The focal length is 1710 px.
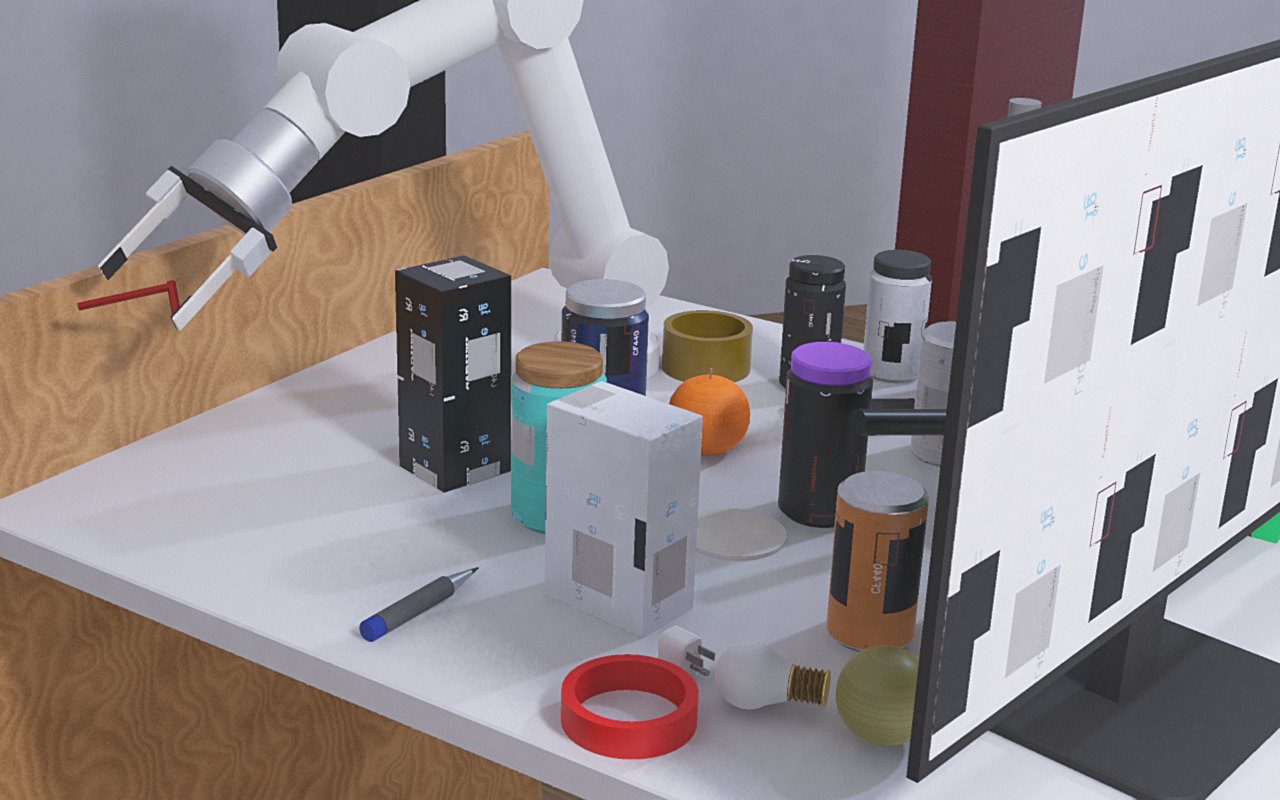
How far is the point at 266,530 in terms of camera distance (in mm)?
1413

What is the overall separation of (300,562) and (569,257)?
0.486 m

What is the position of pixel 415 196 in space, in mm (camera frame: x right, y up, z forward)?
(-241, 218, 1832)

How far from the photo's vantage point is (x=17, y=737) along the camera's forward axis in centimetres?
152.9

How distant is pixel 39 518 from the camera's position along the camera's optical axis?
1420 mm

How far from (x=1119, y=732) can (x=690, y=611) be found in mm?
331

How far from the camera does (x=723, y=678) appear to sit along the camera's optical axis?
3.840ft

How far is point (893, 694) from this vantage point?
3.659 ft

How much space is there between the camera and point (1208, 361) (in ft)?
3.644

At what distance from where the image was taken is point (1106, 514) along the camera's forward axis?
105.6 cm

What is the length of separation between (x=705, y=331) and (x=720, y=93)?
264.8 centimetres

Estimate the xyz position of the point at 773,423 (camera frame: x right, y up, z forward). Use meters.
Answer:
(0.129, -0.023, 1.654)

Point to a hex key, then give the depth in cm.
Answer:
(136, 294), 141.8 cm

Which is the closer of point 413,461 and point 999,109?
point 413,461

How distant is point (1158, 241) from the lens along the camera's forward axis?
39.35 inches

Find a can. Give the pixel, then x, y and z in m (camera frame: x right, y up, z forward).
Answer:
(876,560), at (0.170, -0.115, 1.228)

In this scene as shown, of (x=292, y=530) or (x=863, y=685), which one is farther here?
(x=292, y=530)

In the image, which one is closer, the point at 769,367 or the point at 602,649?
the point at 602,649

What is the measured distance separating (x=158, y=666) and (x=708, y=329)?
2.138ft
